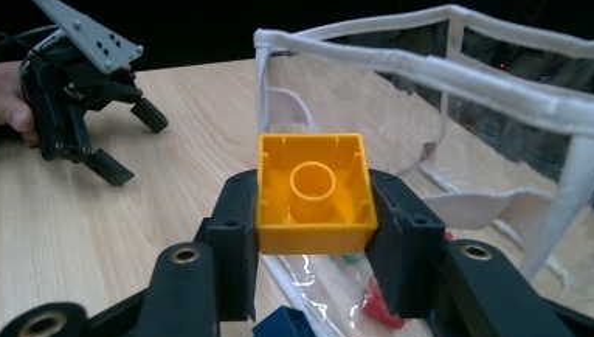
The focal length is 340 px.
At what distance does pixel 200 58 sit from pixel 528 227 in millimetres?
1403

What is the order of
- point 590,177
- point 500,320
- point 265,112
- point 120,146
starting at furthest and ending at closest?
point 120,146
point 265,112
point 590,177
point 500,320

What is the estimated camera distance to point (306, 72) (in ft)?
0.722

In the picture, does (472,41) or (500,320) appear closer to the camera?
(500,320)

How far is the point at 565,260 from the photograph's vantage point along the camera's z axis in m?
0.336

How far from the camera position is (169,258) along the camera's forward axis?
6.4cm

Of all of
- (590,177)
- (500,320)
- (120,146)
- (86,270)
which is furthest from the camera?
(120,146)

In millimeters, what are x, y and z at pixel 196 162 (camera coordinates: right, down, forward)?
(-111, -7, 366)

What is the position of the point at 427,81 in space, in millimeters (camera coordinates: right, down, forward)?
(58, -39, 154)

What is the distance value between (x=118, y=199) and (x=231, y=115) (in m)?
0.190

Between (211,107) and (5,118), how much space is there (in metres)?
0.224

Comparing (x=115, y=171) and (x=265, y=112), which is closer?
(x=265, y=112)

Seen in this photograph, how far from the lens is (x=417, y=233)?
0.072m

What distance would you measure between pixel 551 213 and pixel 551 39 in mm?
178

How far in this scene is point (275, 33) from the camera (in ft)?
0.681

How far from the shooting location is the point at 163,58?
1276 mm

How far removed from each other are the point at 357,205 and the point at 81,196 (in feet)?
0.982

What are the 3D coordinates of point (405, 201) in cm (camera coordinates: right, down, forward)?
(2.6, 0.8, 8.2)

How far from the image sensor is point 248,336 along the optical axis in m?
0.236

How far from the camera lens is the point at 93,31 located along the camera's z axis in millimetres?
271

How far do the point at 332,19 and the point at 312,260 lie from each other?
1470 mm

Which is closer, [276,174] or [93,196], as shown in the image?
[276,174]

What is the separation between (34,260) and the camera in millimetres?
249
